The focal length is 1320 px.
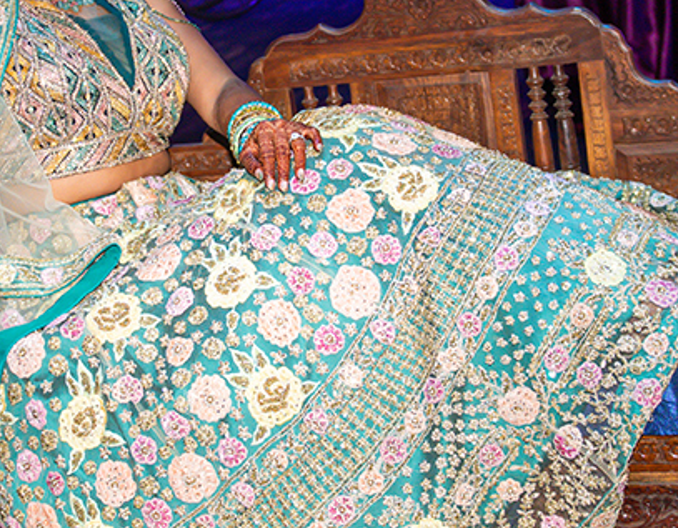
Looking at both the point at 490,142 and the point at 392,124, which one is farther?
the point at 490,142

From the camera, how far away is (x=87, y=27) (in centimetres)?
245

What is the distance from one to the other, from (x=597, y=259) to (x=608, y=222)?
88 mm

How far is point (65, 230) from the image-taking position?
7.49 ft

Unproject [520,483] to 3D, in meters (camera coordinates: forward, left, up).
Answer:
(2.06, -0.28, -0.34)

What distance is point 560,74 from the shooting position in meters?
2.90

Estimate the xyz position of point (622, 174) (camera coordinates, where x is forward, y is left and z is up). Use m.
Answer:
(2.87, -0.61, 0.20)

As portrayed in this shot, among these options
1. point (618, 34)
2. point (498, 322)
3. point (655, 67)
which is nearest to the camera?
point (498, 322)

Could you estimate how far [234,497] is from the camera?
2.10 meters

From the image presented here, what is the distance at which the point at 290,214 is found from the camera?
84.8 inches

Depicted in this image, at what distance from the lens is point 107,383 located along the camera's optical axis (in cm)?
213

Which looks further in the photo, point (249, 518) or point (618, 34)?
point (618, 34)

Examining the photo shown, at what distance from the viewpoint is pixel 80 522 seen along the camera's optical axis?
2.13 meters

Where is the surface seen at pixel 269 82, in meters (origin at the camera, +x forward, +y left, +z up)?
(3.05, 0.16, 0.42)

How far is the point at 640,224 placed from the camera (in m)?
2.18

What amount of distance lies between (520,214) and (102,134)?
0.79 meters

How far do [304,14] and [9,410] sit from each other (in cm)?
552

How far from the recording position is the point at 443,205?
215cm

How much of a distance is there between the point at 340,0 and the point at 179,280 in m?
5.65

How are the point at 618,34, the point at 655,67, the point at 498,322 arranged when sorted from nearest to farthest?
the point at 498,322, the point at 618,34, the point at 655,67

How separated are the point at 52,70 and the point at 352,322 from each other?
0.73 metres

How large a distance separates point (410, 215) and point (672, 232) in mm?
447

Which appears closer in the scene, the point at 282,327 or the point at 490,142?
the point at 282,327
